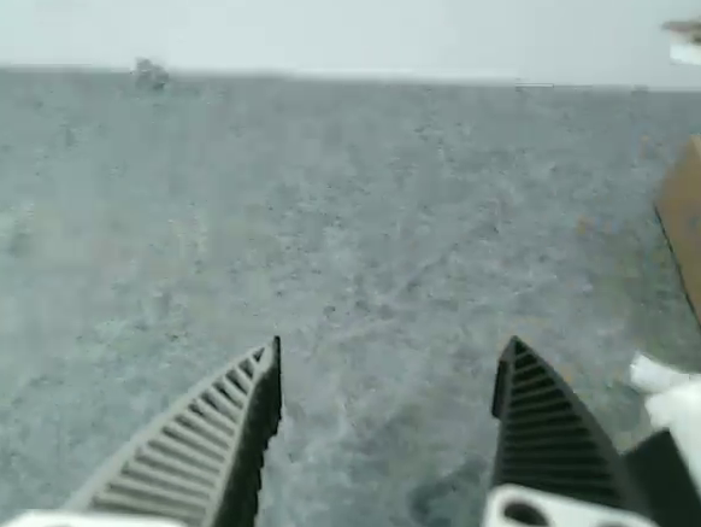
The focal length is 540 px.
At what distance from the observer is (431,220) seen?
0.299 metres

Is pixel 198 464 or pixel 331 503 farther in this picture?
pixel 331 503

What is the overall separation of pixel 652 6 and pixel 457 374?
1.006 feet

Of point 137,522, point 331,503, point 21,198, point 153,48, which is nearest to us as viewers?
point 137,522

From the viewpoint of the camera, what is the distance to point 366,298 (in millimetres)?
265

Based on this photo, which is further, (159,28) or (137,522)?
(159,28)

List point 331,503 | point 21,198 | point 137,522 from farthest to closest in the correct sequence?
point 21,198 > point 331,503 > point 137,522

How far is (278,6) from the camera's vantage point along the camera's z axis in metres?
0.384

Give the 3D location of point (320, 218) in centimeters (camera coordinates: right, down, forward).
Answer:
(-1.6, -2.4, 29.8)

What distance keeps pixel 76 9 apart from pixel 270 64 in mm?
145

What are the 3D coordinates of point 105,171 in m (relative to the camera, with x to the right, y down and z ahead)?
(-0.145, -0.054, 0.320)

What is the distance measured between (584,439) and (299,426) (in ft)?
0.498

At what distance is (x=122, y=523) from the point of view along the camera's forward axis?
7.0 cm

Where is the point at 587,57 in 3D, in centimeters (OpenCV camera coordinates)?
(17.3, -15.1, 40.3)

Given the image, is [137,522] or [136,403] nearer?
[137,522]

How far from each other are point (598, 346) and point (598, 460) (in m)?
0.182

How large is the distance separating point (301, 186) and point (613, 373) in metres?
0.186

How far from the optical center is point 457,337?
253 millimetres

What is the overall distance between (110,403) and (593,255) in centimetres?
24.4

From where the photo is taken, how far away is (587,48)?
399mm

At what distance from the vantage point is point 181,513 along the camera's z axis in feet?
0.249

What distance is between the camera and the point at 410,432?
0.225m

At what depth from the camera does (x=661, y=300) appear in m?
0.269
